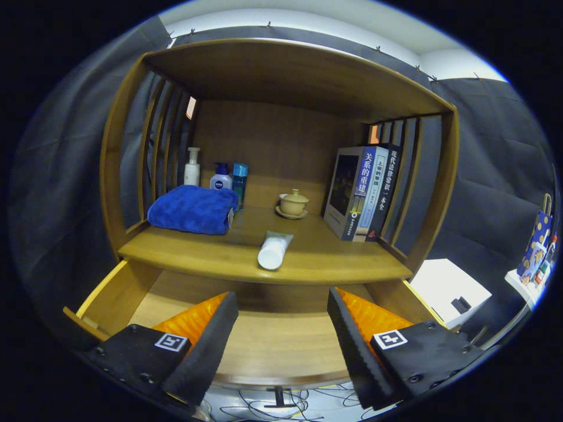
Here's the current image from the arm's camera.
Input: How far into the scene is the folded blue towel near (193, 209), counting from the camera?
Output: Roughly 35.0 centimetres.
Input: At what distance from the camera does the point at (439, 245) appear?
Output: Roughly 102.3 centimetres.
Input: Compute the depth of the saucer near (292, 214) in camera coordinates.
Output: Roughly 54.7 centimetres.
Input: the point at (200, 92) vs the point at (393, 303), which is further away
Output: The point at (200, 92).
